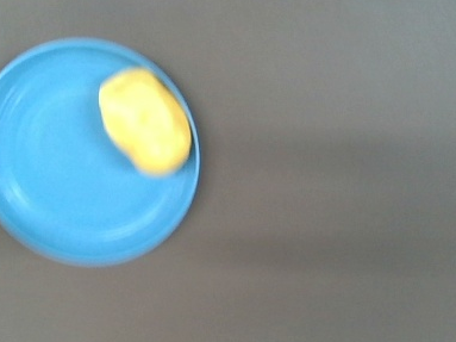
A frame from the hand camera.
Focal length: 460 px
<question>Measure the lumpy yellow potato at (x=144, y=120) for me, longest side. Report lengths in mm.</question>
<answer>approx. 90 millimeters</answer>
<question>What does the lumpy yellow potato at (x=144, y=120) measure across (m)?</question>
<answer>approx. 0.061 meters</answer>
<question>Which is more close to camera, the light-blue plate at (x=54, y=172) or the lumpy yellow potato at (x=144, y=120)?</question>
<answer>the lumpy yellow potato</answer>
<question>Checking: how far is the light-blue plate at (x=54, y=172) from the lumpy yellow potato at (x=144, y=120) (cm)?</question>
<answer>approx. 11.4 centimeters</answer>
